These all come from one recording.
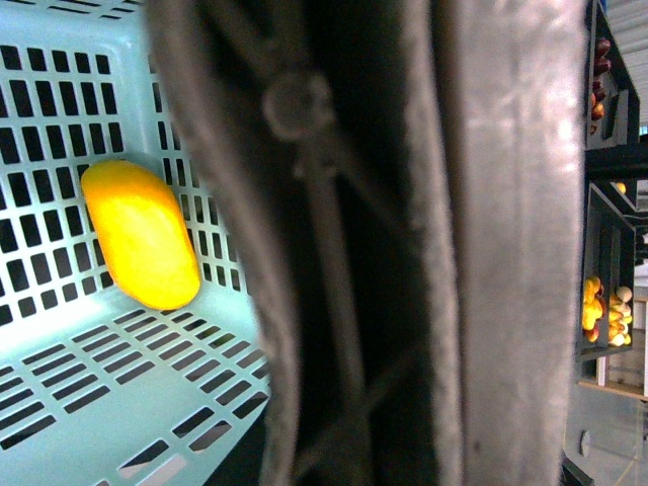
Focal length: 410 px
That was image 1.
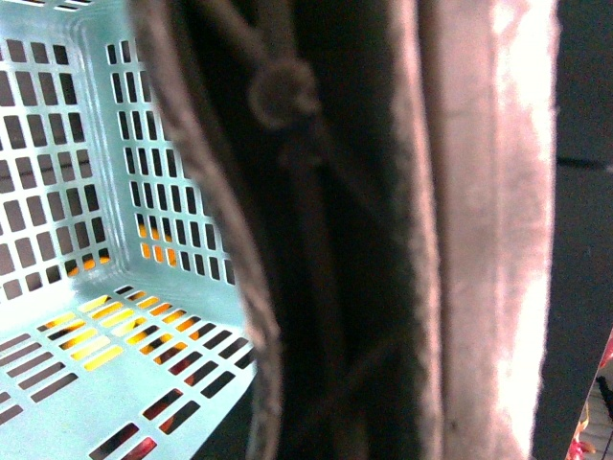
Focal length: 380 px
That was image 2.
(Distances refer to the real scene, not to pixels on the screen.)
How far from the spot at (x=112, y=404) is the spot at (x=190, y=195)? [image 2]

15.5 cm

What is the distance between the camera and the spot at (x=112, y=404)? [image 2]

21.3 cm

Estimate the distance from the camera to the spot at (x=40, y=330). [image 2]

27.2 cm

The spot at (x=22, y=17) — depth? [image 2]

23.7 cm

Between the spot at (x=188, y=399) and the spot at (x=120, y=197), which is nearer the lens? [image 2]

the spot at (x=188, y=399)

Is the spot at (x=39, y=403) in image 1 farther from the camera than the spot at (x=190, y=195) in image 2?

no

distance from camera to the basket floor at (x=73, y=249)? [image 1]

28.4 cm

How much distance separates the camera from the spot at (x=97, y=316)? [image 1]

30.2 cm

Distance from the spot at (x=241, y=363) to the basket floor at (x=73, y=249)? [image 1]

14.8 cm

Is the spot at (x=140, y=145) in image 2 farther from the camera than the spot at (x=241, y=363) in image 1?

yes

